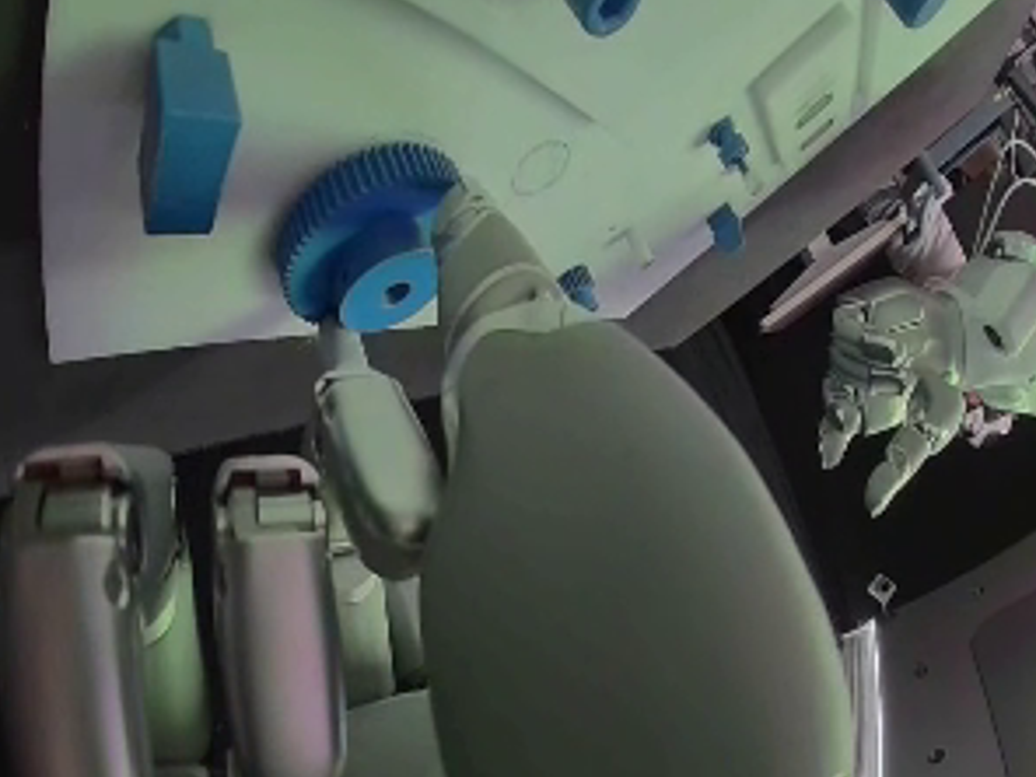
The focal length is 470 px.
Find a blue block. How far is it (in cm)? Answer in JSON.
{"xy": [183, 120], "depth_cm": 5.6}
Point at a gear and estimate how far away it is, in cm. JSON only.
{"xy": [365, 243], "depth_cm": 11.9}
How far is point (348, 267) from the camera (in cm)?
12.0
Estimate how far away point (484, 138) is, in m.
0.129
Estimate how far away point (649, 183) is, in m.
0.201
